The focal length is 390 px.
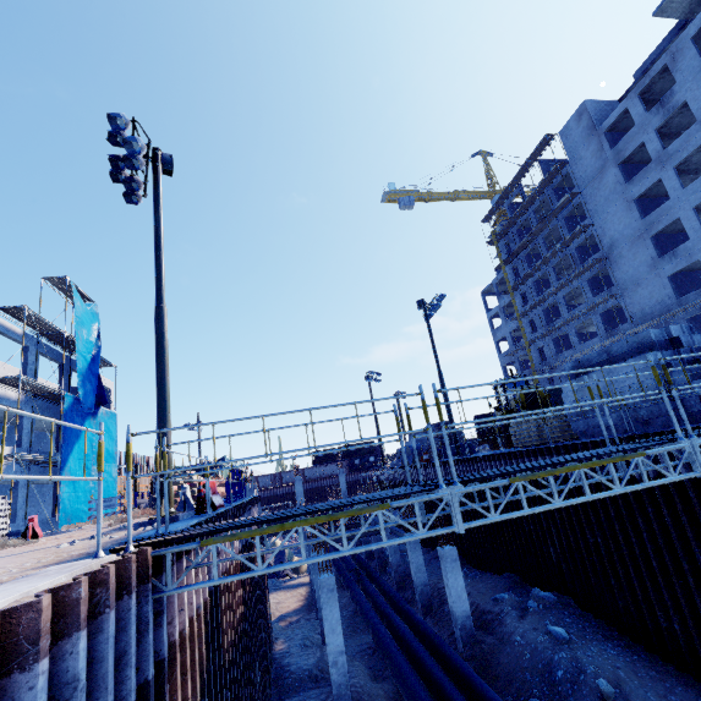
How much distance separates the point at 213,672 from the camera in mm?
6915

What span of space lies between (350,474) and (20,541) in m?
59.0

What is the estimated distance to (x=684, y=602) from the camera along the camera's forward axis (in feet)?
34.3

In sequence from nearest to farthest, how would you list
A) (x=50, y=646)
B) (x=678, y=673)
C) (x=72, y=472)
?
(x=50, y=646)
(x=678, y=673)
(x=72, y=472)

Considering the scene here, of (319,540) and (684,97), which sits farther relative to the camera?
(684,97)

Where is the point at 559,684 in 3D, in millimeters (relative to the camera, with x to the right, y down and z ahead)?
(6226, 9896, 11430)

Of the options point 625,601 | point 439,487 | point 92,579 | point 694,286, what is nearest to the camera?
point 92,579

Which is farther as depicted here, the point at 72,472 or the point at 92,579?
the point at 72,472

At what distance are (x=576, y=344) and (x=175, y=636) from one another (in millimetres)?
48839

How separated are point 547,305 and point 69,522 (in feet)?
167

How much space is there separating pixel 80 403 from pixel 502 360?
174 ft

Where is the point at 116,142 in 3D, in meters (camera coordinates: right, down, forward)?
(-7.14, -6.39, 12.22)

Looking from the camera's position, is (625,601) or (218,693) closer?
(218,693)

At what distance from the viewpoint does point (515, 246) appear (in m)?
53.5

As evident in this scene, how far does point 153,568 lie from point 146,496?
43279 millimetres

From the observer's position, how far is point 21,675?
2.35 m

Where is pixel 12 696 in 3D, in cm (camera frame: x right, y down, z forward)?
(-194, 199, 230)

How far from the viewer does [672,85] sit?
3448 cm

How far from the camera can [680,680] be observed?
34.3 feet

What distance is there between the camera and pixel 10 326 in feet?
75.8

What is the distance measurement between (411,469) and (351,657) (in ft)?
52.4

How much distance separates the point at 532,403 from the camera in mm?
21166

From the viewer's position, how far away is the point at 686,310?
105ft
